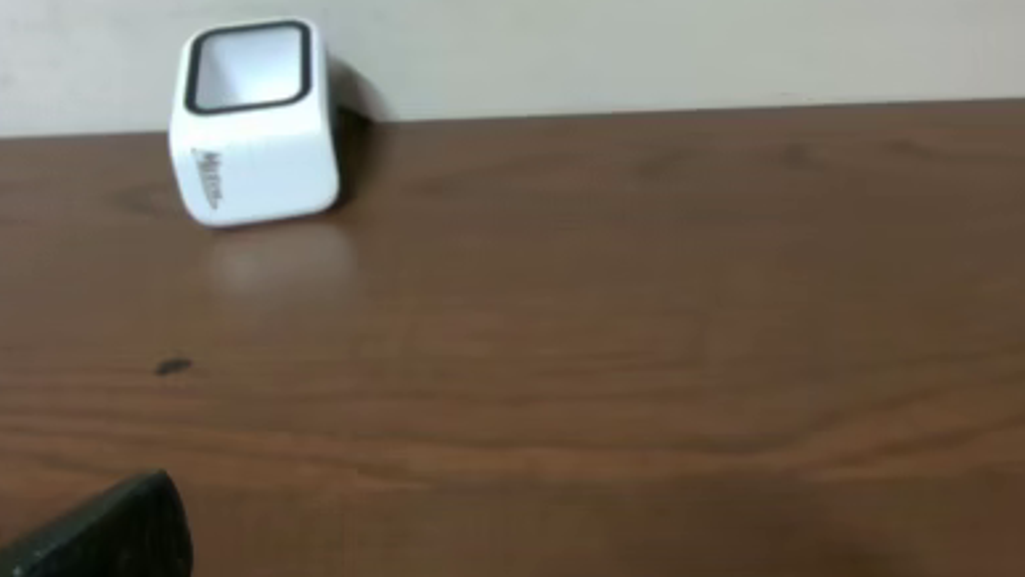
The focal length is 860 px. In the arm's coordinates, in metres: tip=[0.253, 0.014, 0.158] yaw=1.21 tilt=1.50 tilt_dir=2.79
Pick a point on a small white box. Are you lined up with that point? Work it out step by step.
Small white box: pixel (255, 109)
Spot straight below the gripper: below the image
Error right in the image ≈ -0.203 m
Error up in the image ≈ 0.381 m
Image right, in the arm's axes = (cos(yaw), sin(yaw)) = (cos(1.21), sin(1.21)) = (0.353, 0.936)
Image up, in the arm's axes = (-sin(yaw), cos(yaw)) = (-0.936, 0.353)
Move = error right · image right + error up · image up = -0.203 · (0.353, 0.936) + 0.381 · (-0.936, 0.353) = (-0.428, -0.056) m
Target = tip + move = (0.253, 0.014) + (-0.428, -0.056) = (-0.175, -0.042) m
Distance to move = √((-0.428)² + (-0.056)²) = 0.432 m
Lined up (within 0.02 m)? 0.432 ≥ 0.02, so no
